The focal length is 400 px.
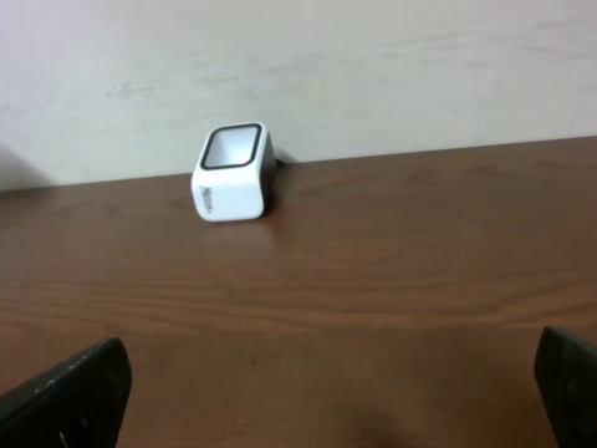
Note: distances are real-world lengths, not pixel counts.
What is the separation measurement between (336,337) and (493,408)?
0.397 feet

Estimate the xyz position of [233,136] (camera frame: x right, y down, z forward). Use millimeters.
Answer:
(-81, -110, 514)

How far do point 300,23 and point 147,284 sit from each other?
36.0 centimetres

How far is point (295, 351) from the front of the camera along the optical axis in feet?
1.032

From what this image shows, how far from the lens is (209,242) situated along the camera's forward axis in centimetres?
47.8

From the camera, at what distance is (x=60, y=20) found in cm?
56.2

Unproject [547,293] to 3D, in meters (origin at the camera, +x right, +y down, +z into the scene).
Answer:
(0.200, 0.055, 0.310)

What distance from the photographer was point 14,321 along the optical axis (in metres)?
0.418

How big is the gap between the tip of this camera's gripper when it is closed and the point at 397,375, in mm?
205

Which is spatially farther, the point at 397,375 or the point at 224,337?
the point at 224,337

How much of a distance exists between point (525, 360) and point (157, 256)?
0.379 m

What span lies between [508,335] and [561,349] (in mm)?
232

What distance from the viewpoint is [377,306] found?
13.26 inches

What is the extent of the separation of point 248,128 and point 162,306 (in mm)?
243

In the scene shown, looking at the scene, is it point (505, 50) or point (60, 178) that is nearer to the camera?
point (505, 50)

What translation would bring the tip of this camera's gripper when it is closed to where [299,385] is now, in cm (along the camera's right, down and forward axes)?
(-0.5, 8.0, 19.3)

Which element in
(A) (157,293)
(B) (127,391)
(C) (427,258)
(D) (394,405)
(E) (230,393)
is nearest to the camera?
(B) (127,391)

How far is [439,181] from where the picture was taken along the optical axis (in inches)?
19.52

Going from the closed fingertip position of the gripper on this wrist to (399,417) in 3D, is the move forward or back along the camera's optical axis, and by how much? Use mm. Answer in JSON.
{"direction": "forward", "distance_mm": 157}

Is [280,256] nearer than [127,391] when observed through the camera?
No

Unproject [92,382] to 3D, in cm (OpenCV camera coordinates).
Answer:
(-4.0, 3.1, 8.1)

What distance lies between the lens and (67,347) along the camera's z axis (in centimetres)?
36.9

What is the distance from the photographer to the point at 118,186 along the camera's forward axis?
67.2 cm

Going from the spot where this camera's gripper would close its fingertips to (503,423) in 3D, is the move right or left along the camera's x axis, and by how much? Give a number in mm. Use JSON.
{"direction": "right", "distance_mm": 117}

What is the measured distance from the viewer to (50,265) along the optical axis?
0.498m

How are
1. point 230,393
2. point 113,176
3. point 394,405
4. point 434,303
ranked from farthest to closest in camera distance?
point 113,176 → point 434,303 → point 230,393 → point 394,405

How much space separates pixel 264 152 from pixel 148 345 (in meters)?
0.257
